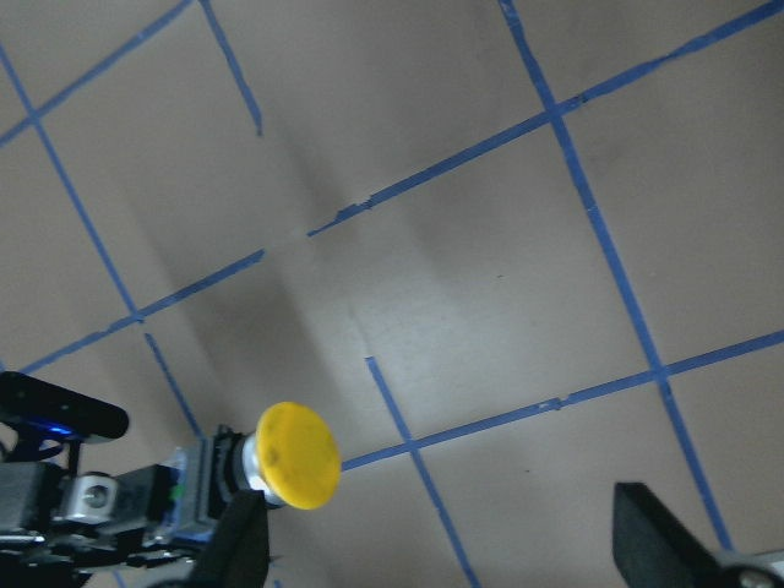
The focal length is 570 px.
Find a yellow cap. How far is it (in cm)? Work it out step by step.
Location: (284, 428)
Opposite edges: (289, 402), (307, 508)
Size in the image = √((307 - 289)² + (508 - 402)²) = 108 px
Actual size ≈ 6.9 cm
Depth = focal length × actual size / size in the image = 570 × 6.9 / 108 = 36.4 cm
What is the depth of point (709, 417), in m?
0.500
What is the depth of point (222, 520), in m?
0.127
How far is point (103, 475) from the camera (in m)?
0.342
